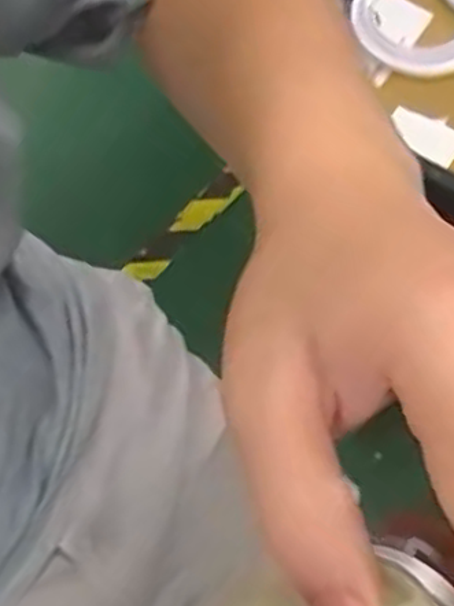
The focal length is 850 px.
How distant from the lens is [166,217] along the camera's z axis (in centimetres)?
106.4

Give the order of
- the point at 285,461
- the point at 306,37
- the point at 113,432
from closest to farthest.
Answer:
the point at 285,461
the point at 306,37
the point at 113,432

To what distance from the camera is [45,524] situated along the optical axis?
1.439ft

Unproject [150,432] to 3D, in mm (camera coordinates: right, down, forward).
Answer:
(-43, 74, 483)

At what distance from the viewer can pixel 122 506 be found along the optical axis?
1.491ft

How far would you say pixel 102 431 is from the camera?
0.474 meters

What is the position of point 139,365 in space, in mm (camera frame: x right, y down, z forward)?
(-52, 38, 511)

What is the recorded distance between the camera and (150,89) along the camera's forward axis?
1.022 m

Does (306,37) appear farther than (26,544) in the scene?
No

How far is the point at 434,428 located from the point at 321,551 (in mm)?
39

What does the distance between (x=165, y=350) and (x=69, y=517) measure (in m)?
0.129

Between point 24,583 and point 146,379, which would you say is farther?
point 146,379

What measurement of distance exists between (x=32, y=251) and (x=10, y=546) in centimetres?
18.3

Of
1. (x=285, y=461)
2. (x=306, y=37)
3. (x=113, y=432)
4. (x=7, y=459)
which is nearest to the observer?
(x=285, y=461)

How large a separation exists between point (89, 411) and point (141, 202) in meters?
0.623

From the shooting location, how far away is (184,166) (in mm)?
1053

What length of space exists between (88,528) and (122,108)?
687 millimetres

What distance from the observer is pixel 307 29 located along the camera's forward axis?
29.8 centimetres

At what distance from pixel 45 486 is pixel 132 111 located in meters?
0.676

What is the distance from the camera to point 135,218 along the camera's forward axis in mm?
1073

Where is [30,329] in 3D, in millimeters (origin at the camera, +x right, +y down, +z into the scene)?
(-106, 15, 473)

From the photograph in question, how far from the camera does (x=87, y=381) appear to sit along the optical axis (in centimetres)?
48.2
